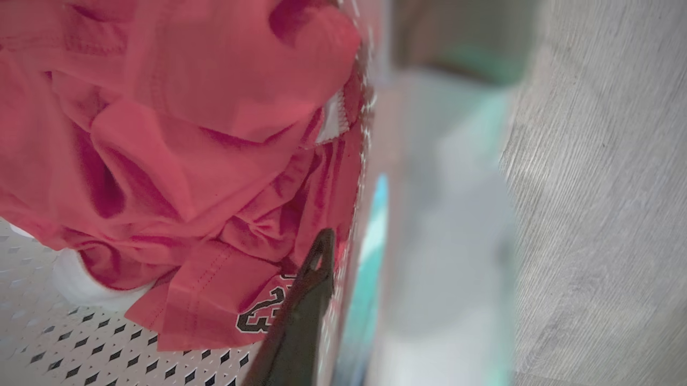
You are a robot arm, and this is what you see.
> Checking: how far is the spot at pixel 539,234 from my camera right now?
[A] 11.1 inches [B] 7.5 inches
A
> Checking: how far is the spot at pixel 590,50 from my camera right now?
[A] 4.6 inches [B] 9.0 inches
B
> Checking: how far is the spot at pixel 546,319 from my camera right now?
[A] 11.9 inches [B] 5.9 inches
A
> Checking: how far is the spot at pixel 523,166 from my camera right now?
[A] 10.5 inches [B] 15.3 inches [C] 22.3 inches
A
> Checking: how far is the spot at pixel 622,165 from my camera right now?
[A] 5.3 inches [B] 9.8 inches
B
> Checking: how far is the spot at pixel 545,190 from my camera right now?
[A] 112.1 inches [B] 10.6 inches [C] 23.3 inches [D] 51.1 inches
B
